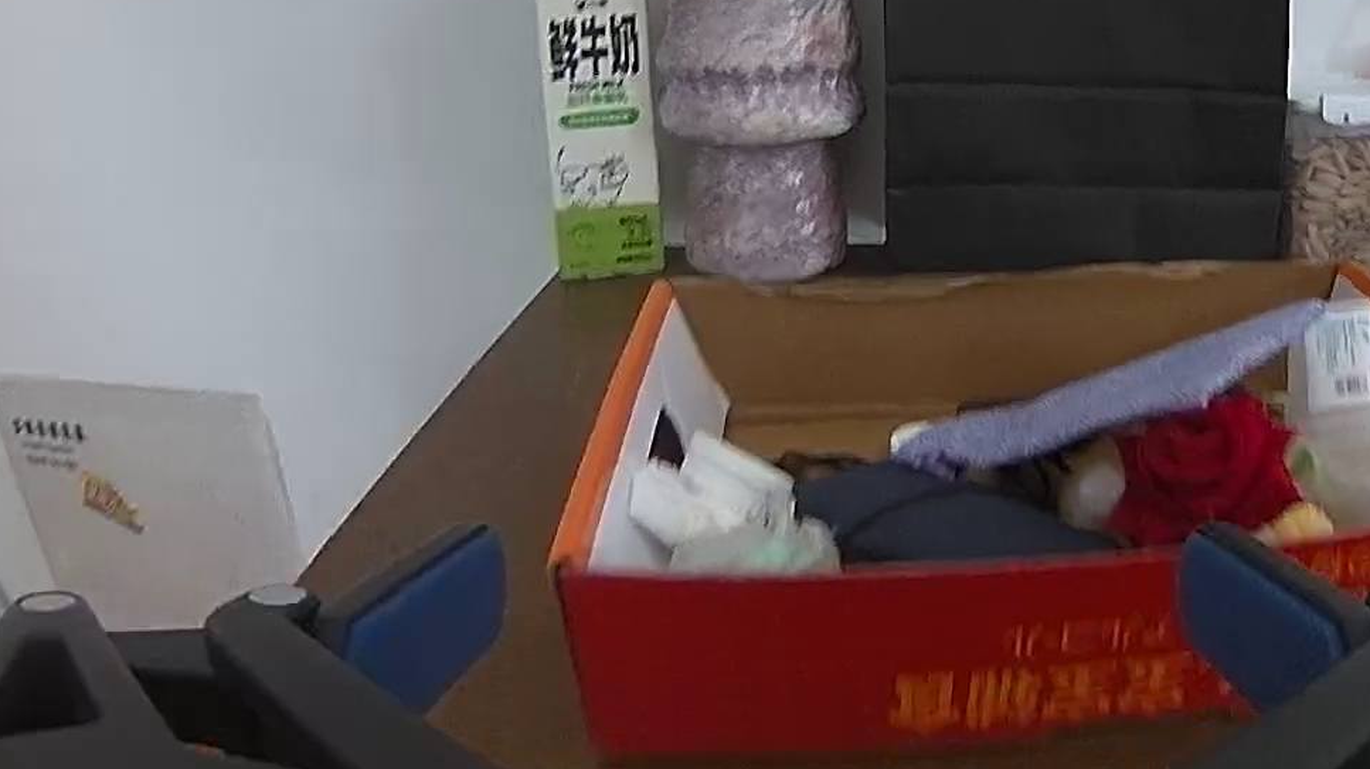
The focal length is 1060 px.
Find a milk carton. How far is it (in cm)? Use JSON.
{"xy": [599, 125], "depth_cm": 67.9}
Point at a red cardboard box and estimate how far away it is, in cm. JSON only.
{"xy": [996, 670], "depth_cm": 27.3}
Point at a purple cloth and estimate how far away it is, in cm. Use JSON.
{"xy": [1110, 401], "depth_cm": 32.5}
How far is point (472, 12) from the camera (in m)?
0.758
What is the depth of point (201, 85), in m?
0.787
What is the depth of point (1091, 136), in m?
0.647
